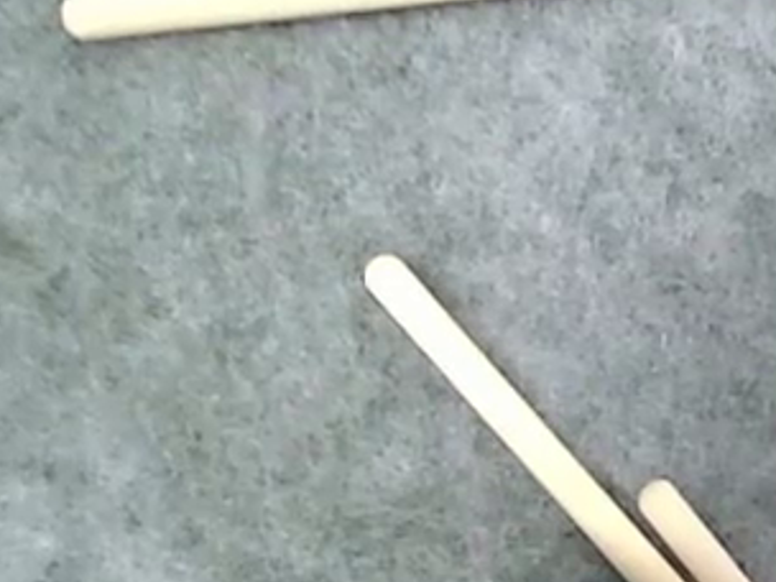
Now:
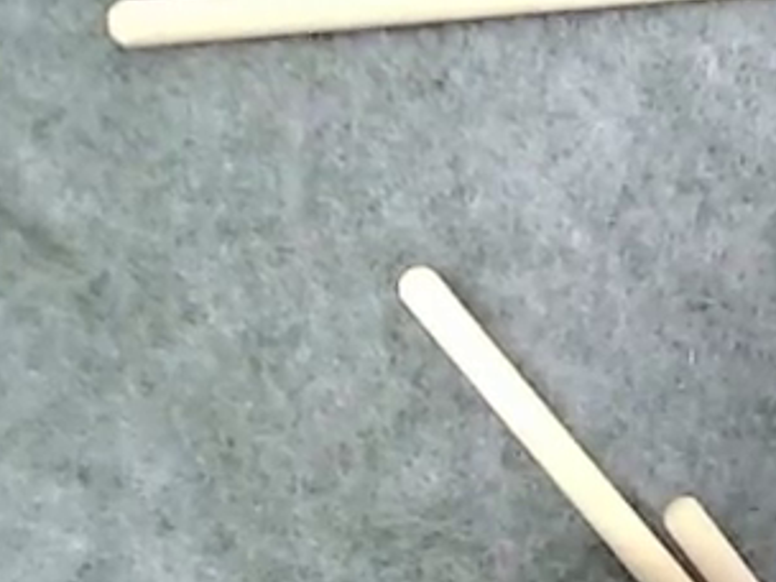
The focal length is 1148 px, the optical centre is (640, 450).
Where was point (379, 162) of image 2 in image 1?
[342, 150]
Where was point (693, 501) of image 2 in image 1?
[667, 484]
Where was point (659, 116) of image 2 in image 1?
[626, 97]
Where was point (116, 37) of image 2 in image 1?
[71, 29]
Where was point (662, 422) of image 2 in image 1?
[636, 405]
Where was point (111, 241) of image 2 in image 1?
[71, 236]
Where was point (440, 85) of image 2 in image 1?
[402, 71]
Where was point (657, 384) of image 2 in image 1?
[630, 367]
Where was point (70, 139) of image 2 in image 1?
[27, 134]
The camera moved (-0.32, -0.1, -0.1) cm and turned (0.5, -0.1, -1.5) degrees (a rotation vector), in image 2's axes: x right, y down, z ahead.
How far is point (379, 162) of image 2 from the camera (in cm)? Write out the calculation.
Match in image 1: (342, 150)
Lens distortion: small
Without the rotation = (342, 150) rotated by (-0.5, 0.1, 1.5) degrees = (353, 153)
Shift in x = 353 - 379 = -26 px
Pixels from centre = 353 - 640 = -287 px
Depth = (focal length * move right - pixels from centre * move ahead) / shift = (1148 * (-0.32) - (-287) * (-0.1)) / (-26) = (-367.36 - 28.7) / (-26) = -396.06 / (-26) = 15.2 cm
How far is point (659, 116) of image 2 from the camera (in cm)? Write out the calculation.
Match in image 1: (626, 97)
Lens distortion: small
Without the rotation = (626, 97) rotated by (-0.5, 0.1, 1.5) degrees = (637, 108)
Shift in x = 637 - 659 = -22 px
Pixels from centre = 637 - 640 = -3 px
Depth = (focal length * move right - pixels from centre * move ahead) / shift = (1148 * (-0.32) - (-3) * (-0.1)) / (-22) = (-367.36 - 0.3) / (-22) = -367.66 / (-22) = 16.7 cm
